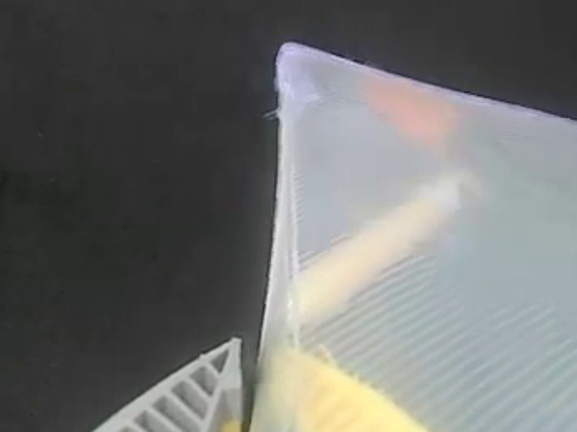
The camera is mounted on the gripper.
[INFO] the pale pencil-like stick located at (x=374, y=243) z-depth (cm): 21.5
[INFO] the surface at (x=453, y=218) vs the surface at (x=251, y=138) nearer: surface at (x=453, y=218)
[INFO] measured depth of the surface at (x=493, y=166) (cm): 24.4
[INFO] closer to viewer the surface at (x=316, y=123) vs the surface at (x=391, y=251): surface at (x=391, y=251)
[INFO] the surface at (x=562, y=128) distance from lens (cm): 27.6
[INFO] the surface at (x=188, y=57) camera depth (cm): 28.2
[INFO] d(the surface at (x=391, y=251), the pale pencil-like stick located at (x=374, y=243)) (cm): 0.5
